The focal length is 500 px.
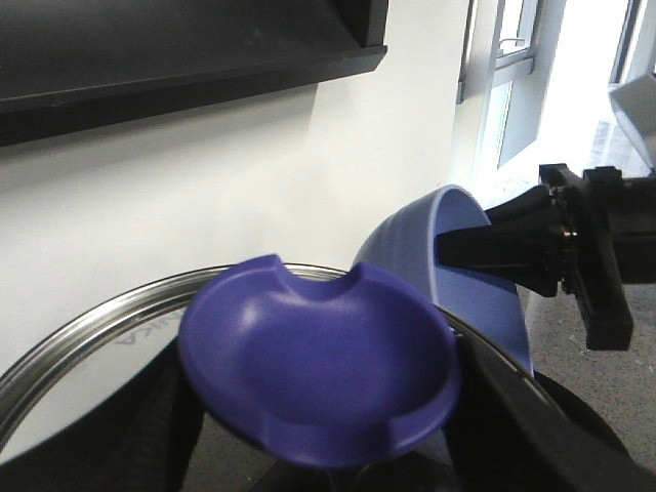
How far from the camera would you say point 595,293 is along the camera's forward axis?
0.251m

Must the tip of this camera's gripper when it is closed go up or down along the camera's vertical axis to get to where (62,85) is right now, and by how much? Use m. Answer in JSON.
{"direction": "up", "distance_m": 0.100}

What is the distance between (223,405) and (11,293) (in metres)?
0.284

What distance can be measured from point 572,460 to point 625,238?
24.0 centimetres

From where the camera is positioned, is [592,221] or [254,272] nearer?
[254,272]

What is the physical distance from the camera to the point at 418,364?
4.21 inches

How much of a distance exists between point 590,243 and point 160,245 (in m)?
0.301

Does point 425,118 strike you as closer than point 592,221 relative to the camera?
No

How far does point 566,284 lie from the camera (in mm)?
287

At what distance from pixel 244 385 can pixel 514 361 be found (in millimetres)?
110

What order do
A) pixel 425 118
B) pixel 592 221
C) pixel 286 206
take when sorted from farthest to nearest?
pixel 425 118 > pixel 286 206 > pixel 592 221

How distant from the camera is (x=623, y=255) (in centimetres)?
27.1

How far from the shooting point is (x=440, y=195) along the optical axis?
0.856 ft

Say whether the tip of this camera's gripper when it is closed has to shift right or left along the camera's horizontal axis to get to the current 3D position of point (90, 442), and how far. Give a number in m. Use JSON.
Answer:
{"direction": "left", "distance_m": 0.032}

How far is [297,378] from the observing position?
104mm

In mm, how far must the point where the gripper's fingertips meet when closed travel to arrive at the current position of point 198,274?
95

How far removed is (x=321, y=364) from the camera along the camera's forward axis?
0.353 feet

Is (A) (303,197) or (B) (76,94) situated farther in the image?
(A) (303,197)

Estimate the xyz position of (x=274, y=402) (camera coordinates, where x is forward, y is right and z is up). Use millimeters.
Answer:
(99, -11, -34)

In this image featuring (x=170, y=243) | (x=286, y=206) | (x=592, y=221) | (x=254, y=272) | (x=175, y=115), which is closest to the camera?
(x=254, y=272)

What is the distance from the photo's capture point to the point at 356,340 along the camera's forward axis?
11.4cm

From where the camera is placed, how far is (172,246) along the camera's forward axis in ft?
1.343

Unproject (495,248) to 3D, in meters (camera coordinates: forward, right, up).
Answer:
(0.304, 0.100, -0.014)

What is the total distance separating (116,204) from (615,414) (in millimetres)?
489

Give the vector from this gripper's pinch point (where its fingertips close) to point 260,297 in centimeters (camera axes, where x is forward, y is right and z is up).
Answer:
(0.2, -1.5, 1.6)

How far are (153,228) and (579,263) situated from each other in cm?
29.3

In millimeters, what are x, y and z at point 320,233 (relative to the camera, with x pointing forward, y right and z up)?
(589, -10, -9)
